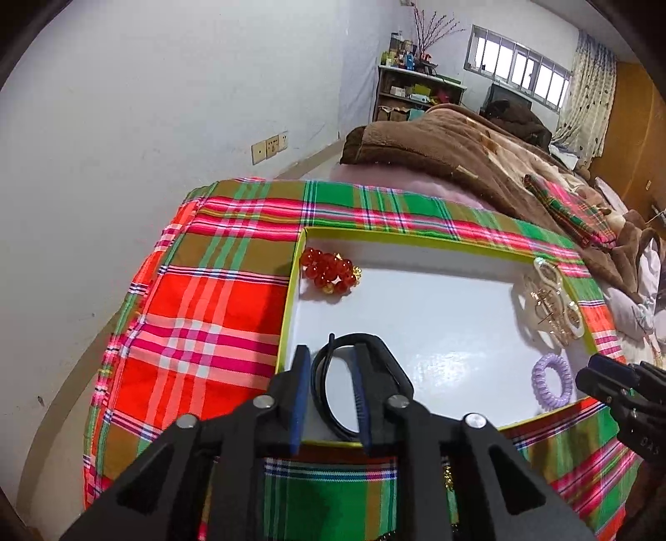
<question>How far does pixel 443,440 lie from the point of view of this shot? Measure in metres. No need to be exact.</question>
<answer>approximately 0.06 metres</answer>
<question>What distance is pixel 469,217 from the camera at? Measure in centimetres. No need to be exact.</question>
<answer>approximately 29 centimetres</answer>
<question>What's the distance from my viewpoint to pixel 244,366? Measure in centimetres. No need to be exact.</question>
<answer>approximately 15 centimetres</answer>
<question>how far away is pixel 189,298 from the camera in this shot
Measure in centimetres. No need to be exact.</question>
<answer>approximately 18 centimetres</answer>
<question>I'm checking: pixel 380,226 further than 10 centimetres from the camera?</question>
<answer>yes</answer>
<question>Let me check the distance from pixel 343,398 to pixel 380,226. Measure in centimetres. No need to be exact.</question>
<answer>approximately 18 centimetres</answer>
